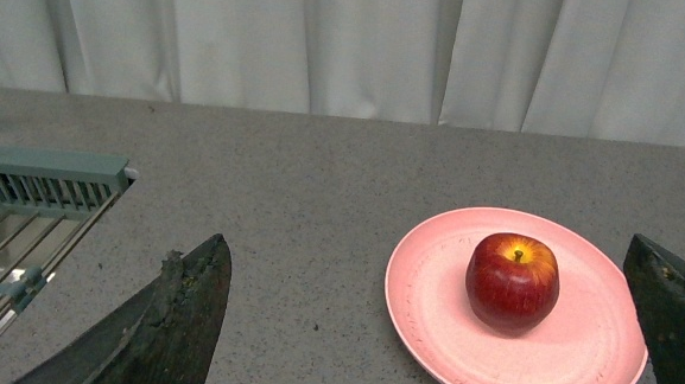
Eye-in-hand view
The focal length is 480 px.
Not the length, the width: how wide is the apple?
7.3 cm
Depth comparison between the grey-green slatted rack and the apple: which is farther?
the grey-green slatted rack
